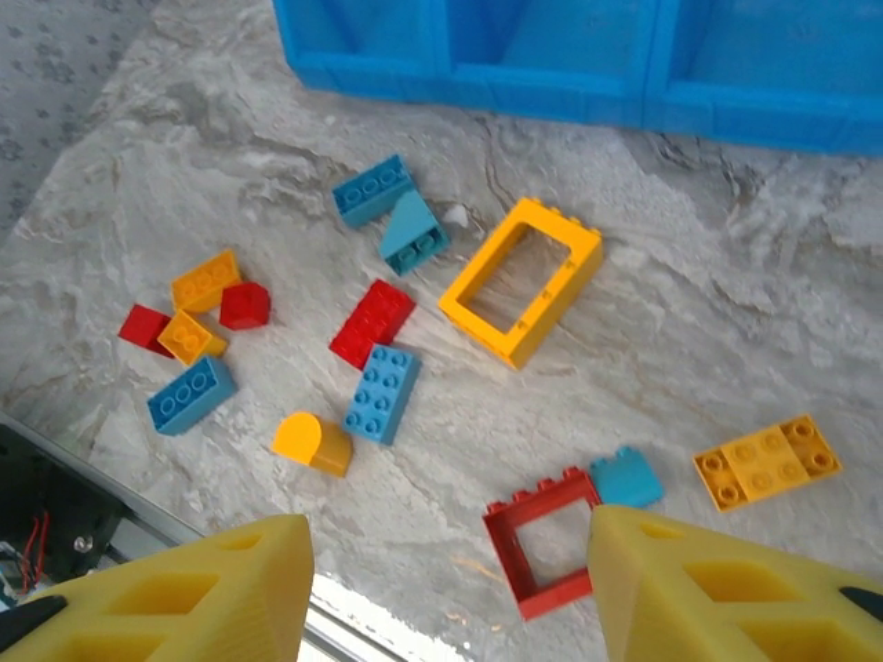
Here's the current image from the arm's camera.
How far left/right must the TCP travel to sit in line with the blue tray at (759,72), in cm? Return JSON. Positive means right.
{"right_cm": 22.0}

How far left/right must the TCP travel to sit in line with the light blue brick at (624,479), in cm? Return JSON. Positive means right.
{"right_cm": 9.7}

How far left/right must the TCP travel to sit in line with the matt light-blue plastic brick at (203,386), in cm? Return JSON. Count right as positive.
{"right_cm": -18.5}

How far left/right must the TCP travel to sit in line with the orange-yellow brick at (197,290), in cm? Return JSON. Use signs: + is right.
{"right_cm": -20.7}

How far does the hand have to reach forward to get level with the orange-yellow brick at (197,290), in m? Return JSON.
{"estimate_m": 0.356}

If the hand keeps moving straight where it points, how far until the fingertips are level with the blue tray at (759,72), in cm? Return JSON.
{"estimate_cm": 34.2}

